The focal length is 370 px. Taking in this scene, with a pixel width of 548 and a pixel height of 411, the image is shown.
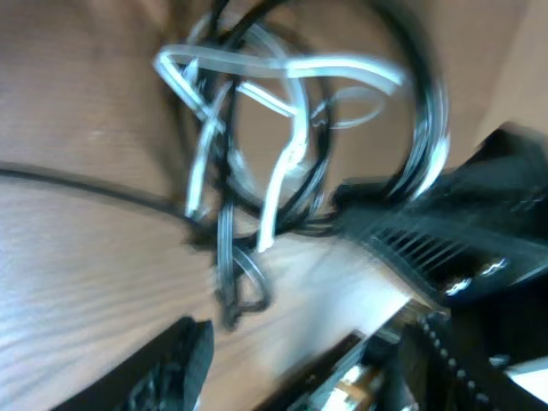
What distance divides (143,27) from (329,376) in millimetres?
490

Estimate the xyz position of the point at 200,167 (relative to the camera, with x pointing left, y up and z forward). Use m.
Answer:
(0.044, 0.023, 0.228)

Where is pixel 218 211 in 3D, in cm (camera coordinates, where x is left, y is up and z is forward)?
(3.6, -0.4, 25.4)

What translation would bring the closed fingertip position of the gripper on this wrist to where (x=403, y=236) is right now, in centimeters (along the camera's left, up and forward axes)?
(-4.2, 2.2, 4.5)

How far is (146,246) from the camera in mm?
222

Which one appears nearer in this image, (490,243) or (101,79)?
(490,243)

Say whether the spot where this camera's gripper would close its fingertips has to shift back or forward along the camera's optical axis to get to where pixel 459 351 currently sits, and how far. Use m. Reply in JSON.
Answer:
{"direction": "back", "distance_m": 0.025}

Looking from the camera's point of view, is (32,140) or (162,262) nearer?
(32,140)

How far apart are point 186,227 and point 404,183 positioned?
14.7 cm

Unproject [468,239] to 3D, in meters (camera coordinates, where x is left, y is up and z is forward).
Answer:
(-0.070, -0.012, 0.127)

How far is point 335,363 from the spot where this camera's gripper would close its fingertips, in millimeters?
498

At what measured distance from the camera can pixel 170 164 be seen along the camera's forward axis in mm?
212

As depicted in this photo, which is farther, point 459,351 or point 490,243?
point 490,243

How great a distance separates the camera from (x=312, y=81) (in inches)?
10.84

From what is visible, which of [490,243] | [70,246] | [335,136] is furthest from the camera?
[335,136]

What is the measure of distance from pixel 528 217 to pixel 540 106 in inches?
28.90

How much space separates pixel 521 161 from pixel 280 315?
11.51 inches

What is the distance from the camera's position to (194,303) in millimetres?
274

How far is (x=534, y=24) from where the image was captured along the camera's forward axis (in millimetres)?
675

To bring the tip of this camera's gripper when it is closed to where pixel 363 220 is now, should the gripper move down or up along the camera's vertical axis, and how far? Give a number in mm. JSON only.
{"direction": "up", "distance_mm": 28}

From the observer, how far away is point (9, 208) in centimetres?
16.1

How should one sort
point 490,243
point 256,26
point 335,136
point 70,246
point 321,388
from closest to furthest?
point 490,243 → point 70,246 → point 256,26 → point 335,136 → point 321,388

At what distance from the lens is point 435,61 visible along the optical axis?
0.441 metres

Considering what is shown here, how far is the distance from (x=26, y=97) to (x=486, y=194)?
181 millimetres

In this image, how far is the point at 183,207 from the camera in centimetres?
23.0

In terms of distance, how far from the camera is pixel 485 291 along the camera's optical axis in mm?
146

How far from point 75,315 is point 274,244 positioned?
161 millimetres
